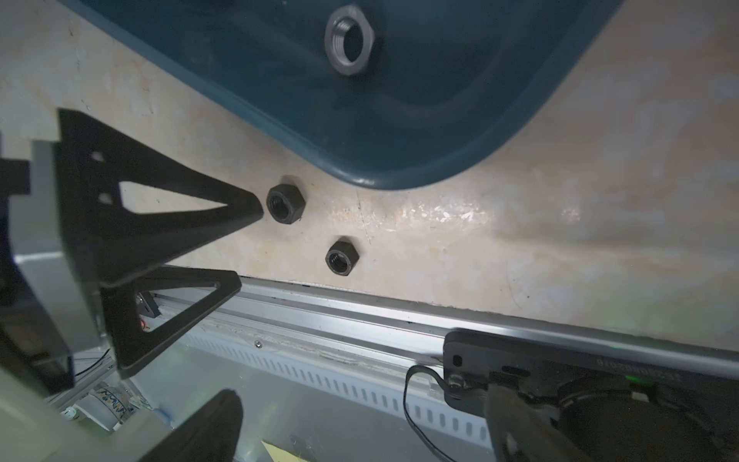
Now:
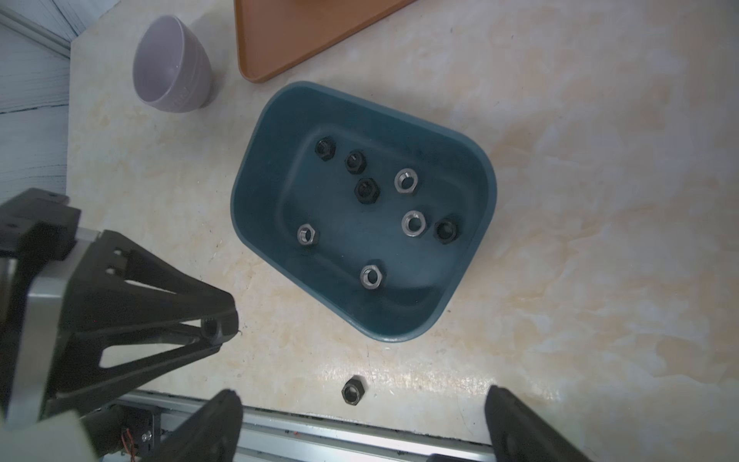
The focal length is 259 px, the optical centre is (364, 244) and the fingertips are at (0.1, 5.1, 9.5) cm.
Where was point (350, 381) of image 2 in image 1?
[336, 245]
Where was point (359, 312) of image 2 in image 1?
[334, 136]
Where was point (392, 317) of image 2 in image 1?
[397, 135]
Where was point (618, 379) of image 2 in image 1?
out of view
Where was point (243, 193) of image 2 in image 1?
out of view
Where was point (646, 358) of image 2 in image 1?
out of view
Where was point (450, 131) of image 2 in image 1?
out of view
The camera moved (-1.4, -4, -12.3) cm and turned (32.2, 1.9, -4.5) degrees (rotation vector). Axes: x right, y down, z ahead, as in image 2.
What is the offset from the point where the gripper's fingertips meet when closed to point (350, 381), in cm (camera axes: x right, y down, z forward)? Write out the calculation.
In image 1: (336, 245)
Lens distortion: small
Corrected for the turn = (336, 245) rotated by (-32.2, -1.9, 4.5) degrees = (315, 405)
Parallax in x = 315 - 350 = -35 px
Pixels from centre = 315 - 364 = -49 px
Depth = (focal length · move right - pixels from centre · move ahead) / parallax = (259 · (-1.4) - (-49) · (-12.3)) / (-35) = (-362.6 - 602.7) / (-35) = -965.3 / (-35) = 27.6 cm
Right of the camera ≈ -1.5 cm
Down from the camera ≈ 13.5 cm
From the fingertips = (right, down, depth) - fingertips = (-1.5, 13.5, 27.6) - (0.1, 5.1, 9.5) = (-1.6, 8.4, 18.1) cm
Between the fingers? no
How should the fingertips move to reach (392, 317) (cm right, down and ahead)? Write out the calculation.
In image 1: (397, 135)
Lens distortion: small, but non-square pixels can throw off triangulation
Depth ≈ 24.4 cm
Right of the camera ≈ 2.6 cm
Down from the camera ≈ 6.4 cm
From the fingertips = (right, down, depth) - fingertips = (2.6, 6.4, 24.4) - (0.1, 5.1, 9.5) = (2.5, 1.3, 14.9) cm
Between the fingers? no
